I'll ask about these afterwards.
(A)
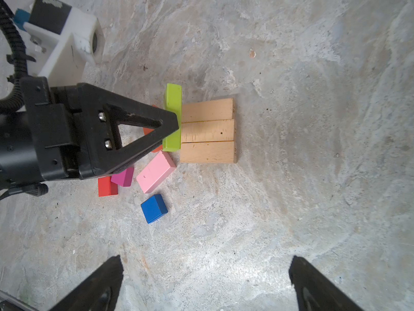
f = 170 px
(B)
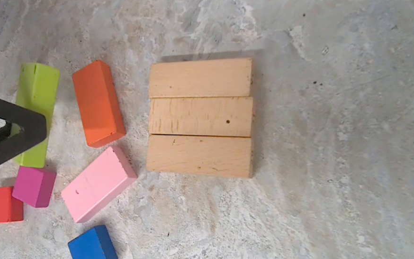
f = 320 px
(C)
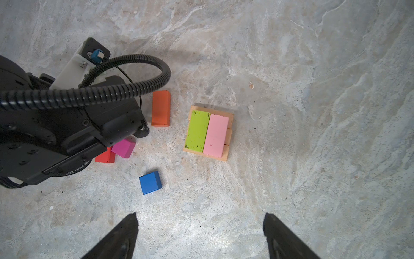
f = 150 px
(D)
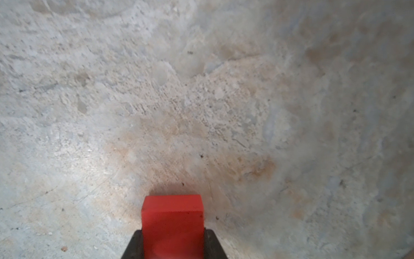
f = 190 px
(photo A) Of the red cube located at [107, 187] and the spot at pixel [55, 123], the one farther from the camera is the red cube located at [107, 187].
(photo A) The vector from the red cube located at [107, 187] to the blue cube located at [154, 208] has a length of 10.1 cm.
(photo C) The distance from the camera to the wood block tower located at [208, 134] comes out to 22.6 cm.
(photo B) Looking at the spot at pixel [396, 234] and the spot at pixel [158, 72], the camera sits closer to the spot at pixel [396, 234].
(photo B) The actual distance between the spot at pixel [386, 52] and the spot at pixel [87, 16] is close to 23.2 cm.
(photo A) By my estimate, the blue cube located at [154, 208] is 24.5 cm from the camera.
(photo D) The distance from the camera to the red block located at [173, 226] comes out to 8.4 cm.
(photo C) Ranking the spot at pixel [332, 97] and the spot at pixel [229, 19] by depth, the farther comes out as the spot at pixel [229, 19].
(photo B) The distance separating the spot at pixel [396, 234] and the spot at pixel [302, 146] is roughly 7.0 cm.
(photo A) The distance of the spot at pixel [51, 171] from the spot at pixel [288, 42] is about 25.7 cm.
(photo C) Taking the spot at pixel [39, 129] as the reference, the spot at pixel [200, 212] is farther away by 13.3 cm.
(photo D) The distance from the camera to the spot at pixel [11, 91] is 7.8 cm.
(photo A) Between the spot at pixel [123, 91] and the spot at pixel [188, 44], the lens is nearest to the spot at pixel [188, 44].
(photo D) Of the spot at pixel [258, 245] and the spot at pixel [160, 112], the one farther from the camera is the spot at pixel [258, 245].
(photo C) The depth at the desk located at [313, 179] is 22.2 cm.
